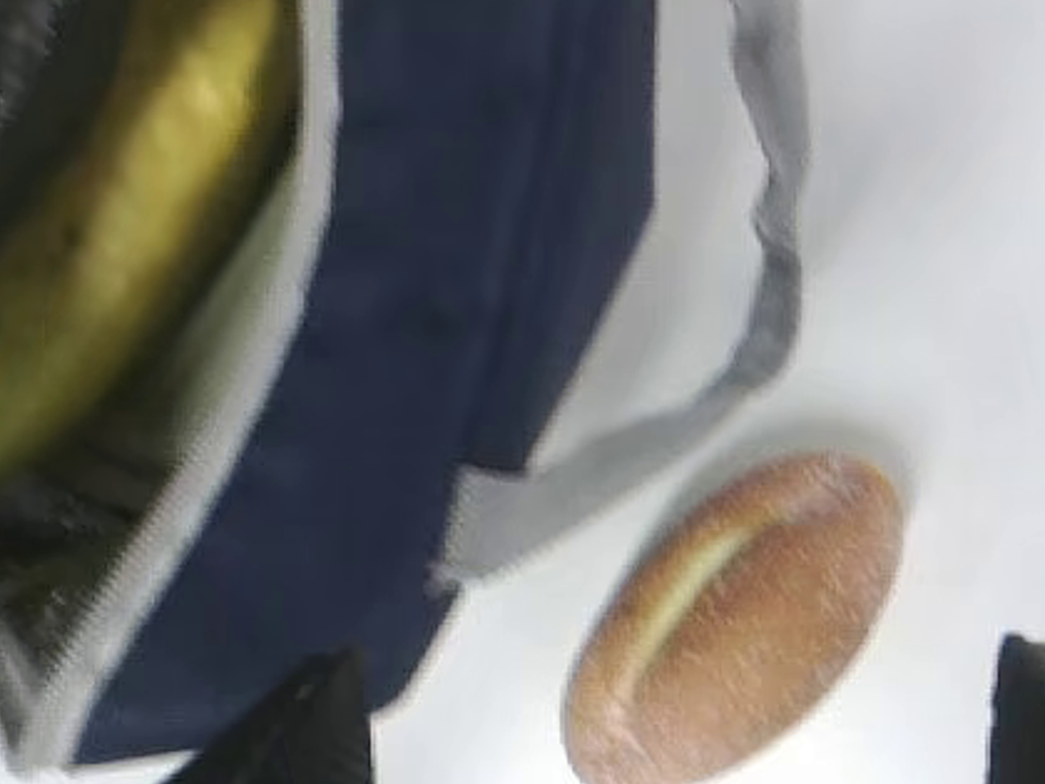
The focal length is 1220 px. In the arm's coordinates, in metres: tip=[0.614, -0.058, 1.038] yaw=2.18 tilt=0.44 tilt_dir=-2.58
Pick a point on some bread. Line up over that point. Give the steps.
Bread: pixel (742, 601)
Spot straight below the gripper: (643, 592)
Error right in the image: about 0.025 m
Error up in the image: about -0.002 m
Image right, in the arm's axes = (cos(yaw), sin(yaw)) = (cos(2.18), sin(2.18)) = (-0.572, 0.820)
Image up, in the arm's axes = (-sin(yaw), cos(yaw)) = (-0.820, -0.572)
Move = error right * image right + error up * image up = 0.025 * (-0.572, 0.820) + (-0.002) * (-0.820, -0.572) = (-0.013, 0.022) m
Goal = tip + move = (0.614, -0.058) + (-0.013, 0.022) = (0.601, -0.036) m
Length of the move = sqrt((-0.013)^2 + 0.022^2) = 0.026 m
Lined up to begin with (within 0.02 m)? 0.026 >= 0.02, so no
